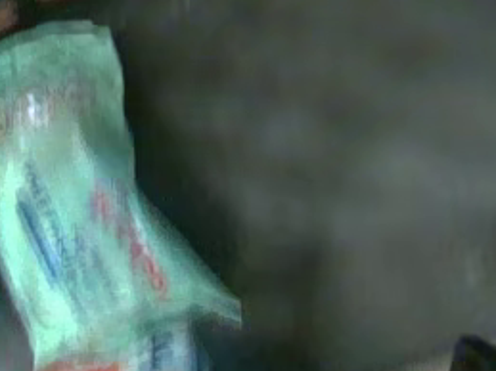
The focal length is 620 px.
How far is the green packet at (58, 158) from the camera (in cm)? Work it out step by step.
Actual size ≈ 11.0 cm
Edge pixels: (6, 41), (137, 334)
Apparent size = √((137 - 6)² + (334 - 41)²) = 321 px
Depth = focal length × actual size / apparent size = 620 × 11.0 / 321 = 21.2 cm
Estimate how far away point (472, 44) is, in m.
0.223
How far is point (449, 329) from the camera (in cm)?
23.5
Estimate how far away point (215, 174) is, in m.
0.234
